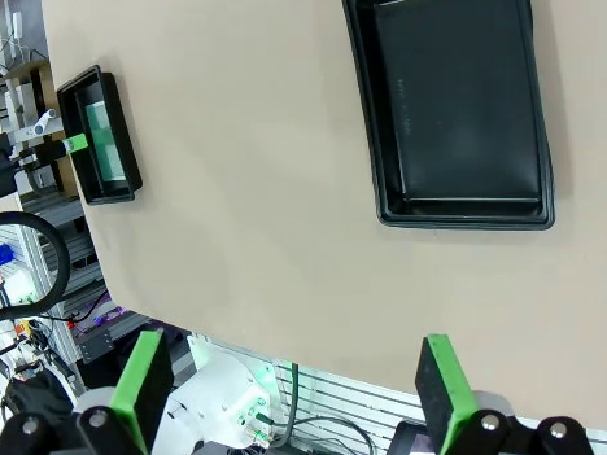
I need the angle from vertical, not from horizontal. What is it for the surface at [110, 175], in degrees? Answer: 87
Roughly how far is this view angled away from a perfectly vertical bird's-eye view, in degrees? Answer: 42
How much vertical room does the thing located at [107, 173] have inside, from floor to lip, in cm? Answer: 2.7
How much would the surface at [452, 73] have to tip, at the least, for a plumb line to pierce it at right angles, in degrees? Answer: 1
